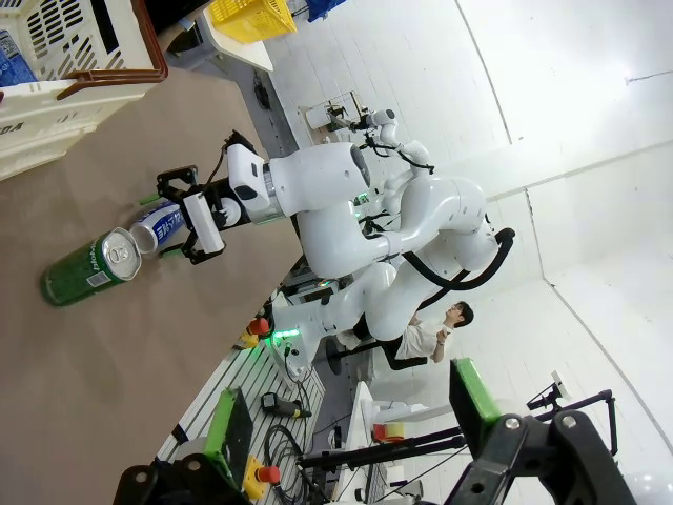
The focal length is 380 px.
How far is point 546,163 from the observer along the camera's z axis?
395.2 cm

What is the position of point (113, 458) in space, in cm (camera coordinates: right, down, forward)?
(-27.7, 22.1, 35.7)

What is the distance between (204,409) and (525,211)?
14.620 ft

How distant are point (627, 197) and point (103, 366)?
5226 mm

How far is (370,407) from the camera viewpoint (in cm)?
144.2

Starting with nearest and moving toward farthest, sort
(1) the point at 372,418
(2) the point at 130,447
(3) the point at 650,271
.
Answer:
1. (2) the point at 130,447
2. (1) the point at 372,418
3. (3) the point at 650,271

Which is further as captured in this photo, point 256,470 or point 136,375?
point 256,470

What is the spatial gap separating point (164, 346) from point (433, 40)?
439.3cm

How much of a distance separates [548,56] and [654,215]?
243.5 cm

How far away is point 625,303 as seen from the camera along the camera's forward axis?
3173 mm

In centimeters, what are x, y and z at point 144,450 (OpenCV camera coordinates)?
(-25.9, 23.0, 40.8)

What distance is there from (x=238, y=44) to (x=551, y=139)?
3957 mm

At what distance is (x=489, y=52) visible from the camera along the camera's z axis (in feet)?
11.769

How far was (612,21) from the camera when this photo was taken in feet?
9.614

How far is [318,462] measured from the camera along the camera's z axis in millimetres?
814

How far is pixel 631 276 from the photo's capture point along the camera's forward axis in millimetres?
3466

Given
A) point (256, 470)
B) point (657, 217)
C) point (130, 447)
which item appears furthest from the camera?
point (657, 217)

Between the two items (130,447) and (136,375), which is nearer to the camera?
(130,447)

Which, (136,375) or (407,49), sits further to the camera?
(407,49)

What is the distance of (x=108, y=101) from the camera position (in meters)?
0.300

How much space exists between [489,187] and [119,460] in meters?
4.551

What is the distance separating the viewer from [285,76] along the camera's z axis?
4211mm

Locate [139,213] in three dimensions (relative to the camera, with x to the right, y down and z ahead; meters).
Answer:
(-0.316, -0.093, 0.523)
